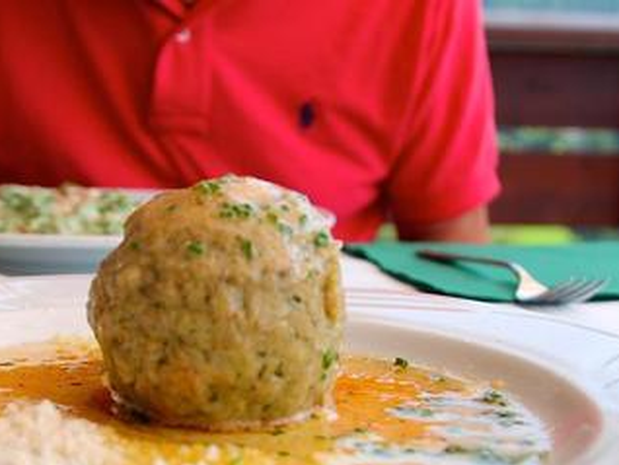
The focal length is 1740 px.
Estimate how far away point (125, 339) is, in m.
0.649
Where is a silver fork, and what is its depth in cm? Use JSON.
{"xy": [528, 281], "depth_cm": 88.8}
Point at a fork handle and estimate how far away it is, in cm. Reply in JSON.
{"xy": [468, 259], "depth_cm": 93.6}
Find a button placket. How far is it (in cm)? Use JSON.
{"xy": [182, 82], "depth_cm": 117.9}
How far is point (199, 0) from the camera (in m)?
1.196
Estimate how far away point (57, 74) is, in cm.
121.4
